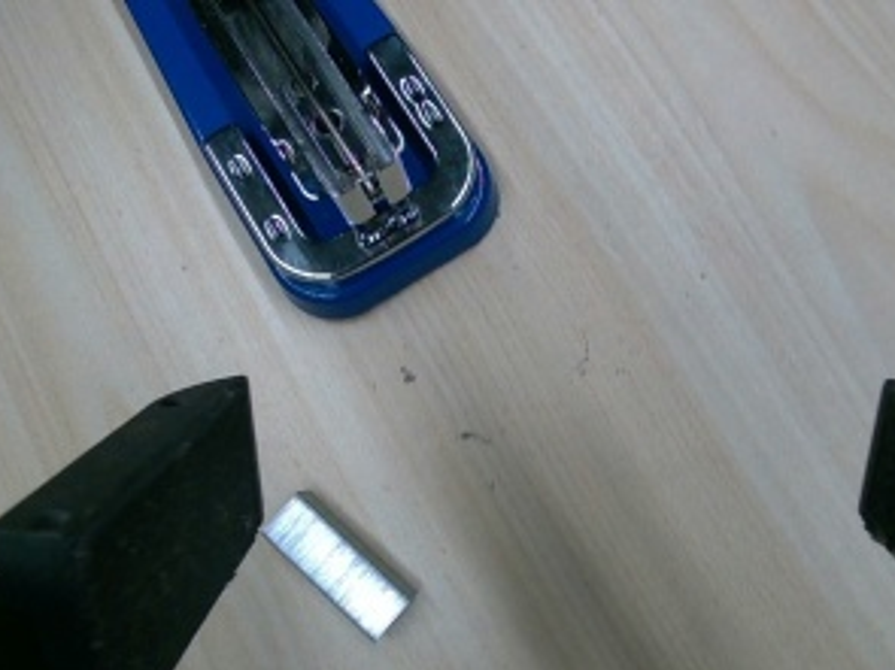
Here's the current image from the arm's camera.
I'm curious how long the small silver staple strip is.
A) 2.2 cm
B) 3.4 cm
B
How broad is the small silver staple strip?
1.4 cm.
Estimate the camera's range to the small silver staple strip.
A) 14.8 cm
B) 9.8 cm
A
